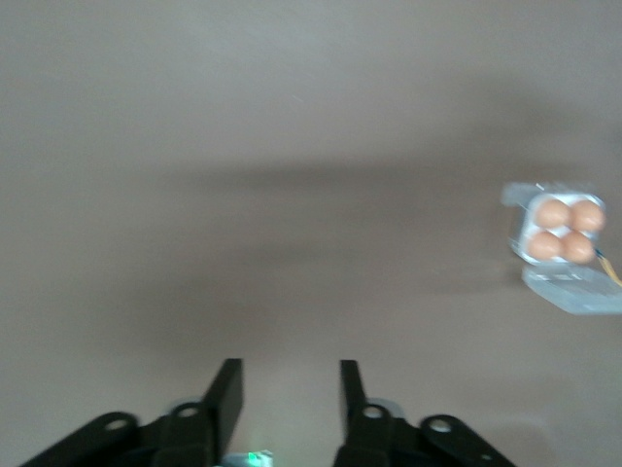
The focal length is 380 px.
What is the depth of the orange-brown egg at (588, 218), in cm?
50.3
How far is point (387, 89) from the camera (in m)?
0.456
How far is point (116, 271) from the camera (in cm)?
50.5
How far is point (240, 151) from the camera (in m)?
0.465
